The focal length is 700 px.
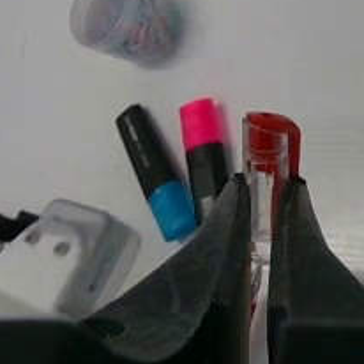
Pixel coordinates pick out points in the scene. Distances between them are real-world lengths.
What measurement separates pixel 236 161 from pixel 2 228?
7.26 inches

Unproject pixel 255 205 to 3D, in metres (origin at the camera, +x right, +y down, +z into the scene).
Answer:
(0.014, 0.004, 0.129)

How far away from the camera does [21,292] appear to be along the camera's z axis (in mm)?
288

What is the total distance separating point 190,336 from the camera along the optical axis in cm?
7.2

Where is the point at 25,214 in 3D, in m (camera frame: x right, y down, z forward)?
(-0.066, 0.013, 0.317)

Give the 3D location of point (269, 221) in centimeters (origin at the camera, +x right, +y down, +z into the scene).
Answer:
(1.5, 0.7, 12.1)

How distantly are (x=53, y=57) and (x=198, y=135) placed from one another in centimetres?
18.2

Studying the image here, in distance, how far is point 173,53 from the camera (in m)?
0.504

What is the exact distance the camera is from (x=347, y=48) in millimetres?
422

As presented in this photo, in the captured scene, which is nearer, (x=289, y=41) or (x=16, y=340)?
(x=16, y=340)

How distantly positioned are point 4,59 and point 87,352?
23.62 inches

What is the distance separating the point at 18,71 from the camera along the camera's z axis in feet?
1.967

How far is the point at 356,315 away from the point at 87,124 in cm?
47.3

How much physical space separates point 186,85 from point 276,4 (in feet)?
0.281

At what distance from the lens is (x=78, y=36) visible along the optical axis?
492 millimetres

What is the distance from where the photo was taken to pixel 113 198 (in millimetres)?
509

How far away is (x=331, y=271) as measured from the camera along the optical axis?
9.4 cm

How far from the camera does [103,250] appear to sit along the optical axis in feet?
0.961

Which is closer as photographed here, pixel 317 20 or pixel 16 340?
pixel 16 340
